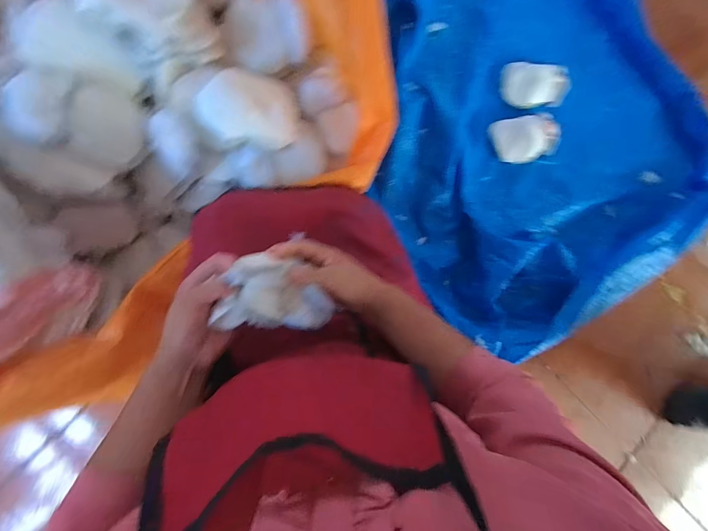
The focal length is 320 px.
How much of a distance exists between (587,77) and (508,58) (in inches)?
9.06

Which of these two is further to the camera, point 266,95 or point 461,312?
point 461,312

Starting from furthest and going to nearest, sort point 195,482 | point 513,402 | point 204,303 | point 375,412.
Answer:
point 204,303
point 513,402
point 375,412
point 195,482

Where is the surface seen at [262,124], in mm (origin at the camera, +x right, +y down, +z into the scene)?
(-167, -259, 589)

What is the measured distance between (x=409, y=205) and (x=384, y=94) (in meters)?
0.362

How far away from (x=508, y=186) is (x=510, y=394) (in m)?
0.759

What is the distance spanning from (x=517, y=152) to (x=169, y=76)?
87.3 cm

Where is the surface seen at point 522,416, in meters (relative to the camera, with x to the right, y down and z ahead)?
(0.152, 0.137, 0.291)

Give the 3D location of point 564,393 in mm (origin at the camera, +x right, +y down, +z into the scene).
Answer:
(625, 378, 953)

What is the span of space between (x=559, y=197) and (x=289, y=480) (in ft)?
3.351

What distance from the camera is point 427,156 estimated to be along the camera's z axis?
0.884 meters

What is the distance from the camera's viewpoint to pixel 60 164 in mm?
521

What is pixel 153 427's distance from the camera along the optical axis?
1.049ft

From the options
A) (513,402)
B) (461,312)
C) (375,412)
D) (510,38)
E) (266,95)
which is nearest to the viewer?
(375,412)

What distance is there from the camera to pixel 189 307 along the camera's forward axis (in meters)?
0.342

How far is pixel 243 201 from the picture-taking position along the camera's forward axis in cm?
53.3

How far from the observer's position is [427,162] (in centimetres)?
88.7

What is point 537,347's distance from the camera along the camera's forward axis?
2.715ft

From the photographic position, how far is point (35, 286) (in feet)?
1.520

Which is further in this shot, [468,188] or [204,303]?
[468,188]

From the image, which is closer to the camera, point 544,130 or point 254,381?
point 254,381

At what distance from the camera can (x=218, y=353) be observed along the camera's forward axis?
0.366 metres

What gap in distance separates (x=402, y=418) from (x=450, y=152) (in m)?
0.800
